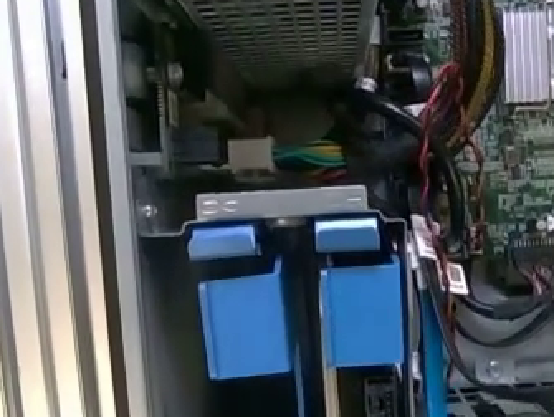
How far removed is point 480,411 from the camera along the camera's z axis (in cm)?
26.8

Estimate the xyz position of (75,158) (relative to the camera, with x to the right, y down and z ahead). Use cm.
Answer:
(-9.7, -2.4, 33.3)

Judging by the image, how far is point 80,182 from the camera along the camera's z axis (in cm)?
33.3

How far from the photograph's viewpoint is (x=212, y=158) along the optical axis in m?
0.190

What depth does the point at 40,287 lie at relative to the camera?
1.091 feet

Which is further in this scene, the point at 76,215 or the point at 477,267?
the point at 76,215

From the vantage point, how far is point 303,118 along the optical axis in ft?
0.989

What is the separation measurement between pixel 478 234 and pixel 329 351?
15.2cm

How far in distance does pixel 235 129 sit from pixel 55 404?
0.577ft

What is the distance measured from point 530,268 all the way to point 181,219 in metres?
0.182

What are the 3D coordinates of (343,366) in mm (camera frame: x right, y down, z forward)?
(18, 42, 171)

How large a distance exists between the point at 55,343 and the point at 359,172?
0.181 metres

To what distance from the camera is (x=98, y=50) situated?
6.44 inches

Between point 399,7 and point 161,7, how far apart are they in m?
0.149

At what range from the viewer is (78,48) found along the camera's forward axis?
0.334 m

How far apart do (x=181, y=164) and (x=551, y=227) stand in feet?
0.624

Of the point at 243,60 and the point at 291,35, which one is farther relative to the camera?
the point at 243,60

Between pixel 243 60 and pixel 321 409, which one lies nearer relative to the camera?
pixel 321 409

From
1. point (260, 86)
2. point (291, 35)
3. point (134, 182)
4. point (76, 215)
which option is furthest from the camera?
point (76, 215)

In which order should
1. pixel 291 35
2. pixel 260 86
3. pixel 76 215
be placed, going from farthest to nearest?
pixel 76 215, pixel 260 86, pixel 291 35

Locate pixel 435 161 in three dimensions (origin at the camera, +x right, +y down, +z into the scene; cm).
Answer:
(6.0, -1.8, 24.3)

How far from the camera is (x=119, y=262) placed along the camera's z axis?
166 millimetres

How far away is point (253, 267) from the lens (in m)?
0.178
